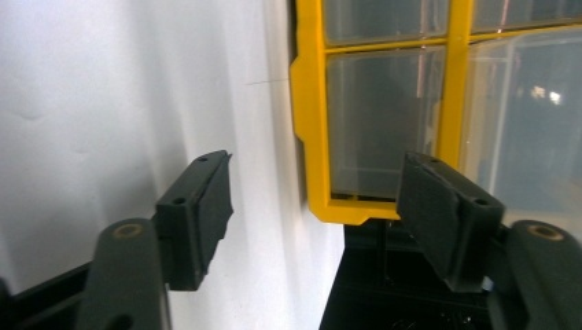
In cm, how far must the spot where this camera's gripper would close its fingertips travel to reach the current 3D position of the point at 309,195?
14.0

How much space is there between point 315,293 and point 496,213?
0.930 ft

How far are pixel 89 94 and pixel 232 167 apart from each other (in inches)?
3.05

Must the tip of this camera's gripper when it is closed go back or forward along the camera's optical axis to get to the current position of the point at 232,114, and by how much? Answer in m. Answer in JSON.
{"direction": "forward", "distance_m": 0.037}

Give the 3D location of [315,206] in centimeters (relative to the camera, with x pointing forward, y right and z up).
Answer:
(25.2, 2.1, -3.6)

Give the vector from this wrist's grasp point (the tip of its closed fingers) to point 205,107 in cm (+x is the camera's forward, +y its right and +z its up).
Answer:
(1.5, -4.5, 3.1)

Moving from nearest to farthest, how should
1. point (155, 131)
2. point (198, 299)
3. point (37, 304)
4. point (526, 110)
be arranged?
point (37, 304), point (155, 131), point (198, 299), point (526, 110)

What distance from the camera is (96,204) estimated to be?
0.269 feet

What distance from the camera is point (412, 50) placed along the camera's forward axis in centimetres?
20.2

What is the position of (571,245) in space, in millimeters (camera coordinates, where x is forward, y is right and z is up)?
(63, 60, -17)

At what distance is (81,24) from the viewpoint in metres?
0.076

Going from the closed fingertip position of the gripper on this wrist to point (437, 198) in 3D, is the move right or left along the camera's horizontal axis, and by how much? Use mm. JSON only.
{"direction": "right", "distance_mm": 33}

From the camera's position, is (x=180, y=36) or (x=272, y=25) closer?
(x=180, y=36)

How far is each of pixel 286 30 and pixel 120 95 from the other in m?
0.158

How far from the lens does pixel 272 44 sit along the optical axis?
0.194 m

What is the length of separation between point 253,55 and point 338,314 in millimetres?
1304

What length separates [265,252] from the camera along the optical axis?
0.194m

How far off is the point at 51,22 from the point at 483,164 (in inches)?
9.43

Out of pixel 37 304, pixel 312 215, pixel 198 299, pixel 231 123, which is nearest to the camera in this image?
pixel 37 304

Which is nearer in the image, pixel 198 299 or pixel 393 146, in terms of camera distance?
pixel 198 299

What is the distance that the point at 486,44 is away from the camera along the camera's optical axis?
0.187 m

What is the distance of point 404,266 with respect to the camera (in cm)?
121.8

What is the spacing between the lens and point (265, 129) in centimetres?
18.8

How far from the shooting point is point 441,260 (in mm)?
82

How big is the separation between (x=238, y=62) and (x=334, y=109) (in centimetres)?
10.3

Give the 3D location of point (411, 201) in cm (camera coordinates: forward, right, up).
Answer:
(10.0, 4.1, -1.2)
